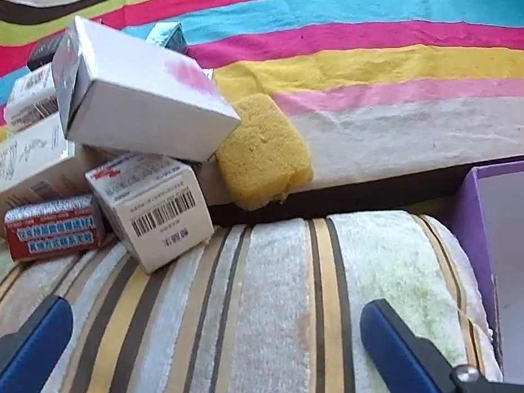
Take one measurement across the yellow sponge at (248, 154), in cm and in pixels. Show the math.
Actual size ~ 4.8 cm
Edges: (220, 168), (297, 131)
Size in pixels = sqrt((297 - 220)**2 + (168 - 131)**2) = 85 px
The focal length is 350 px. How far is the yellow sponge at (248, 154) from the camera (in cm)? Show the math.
Depth = focal length * actual size / size in pixels = 350 * 4.8 / 85 = 19.8 cm
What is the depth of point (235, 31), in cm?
29.6
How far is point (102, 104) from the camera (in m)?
0.128
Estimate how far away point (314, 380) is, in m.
0.097
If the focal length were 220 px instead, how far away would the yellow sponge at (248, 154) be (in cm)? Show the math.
Depth = focal length * actual size / size in pixels = 220 * 4.8 / 85 = 12.4 cm
